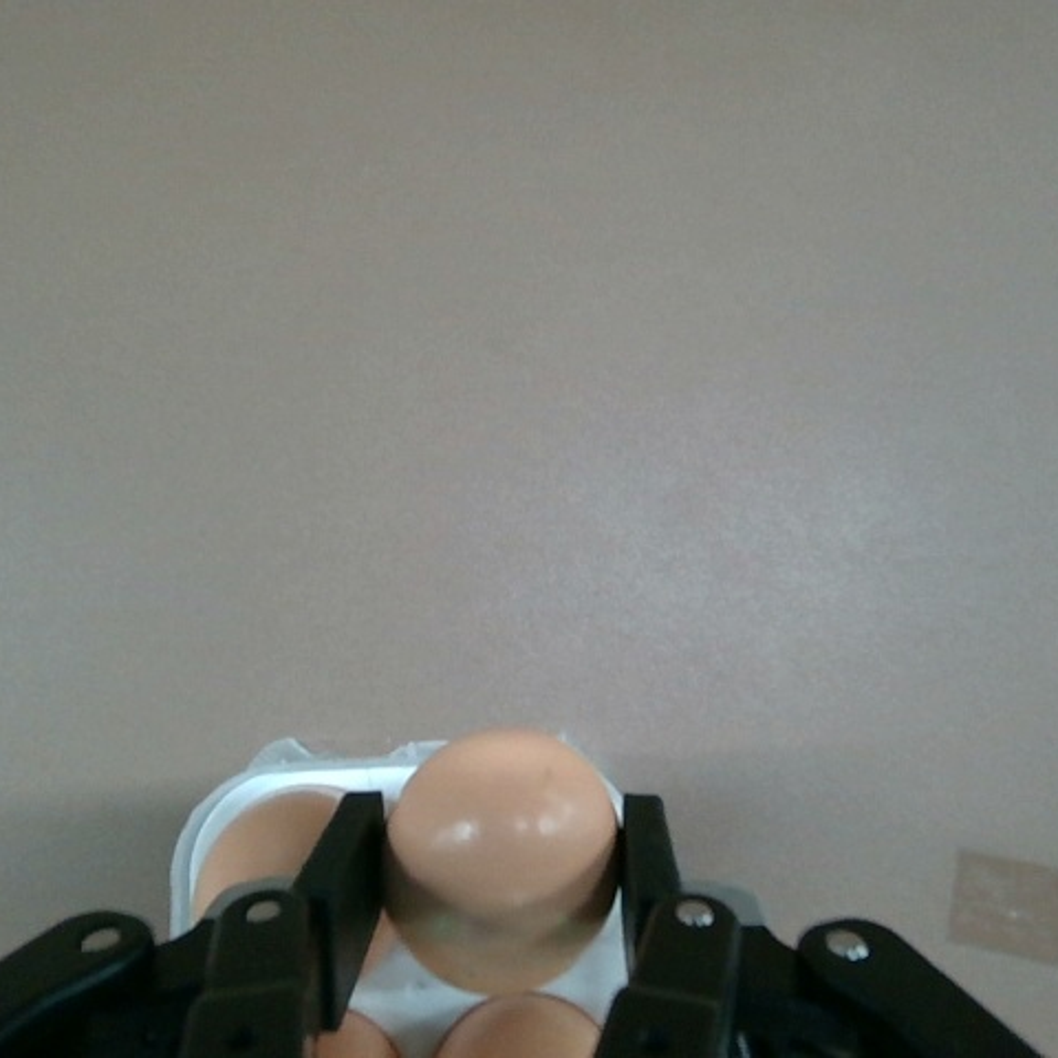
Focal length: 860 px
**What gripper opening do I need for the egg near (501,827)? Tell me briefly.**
3.7 centimeters wide.

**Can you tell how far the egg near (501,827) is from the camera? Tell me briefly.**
Somewhere near 13.5 centimeters.

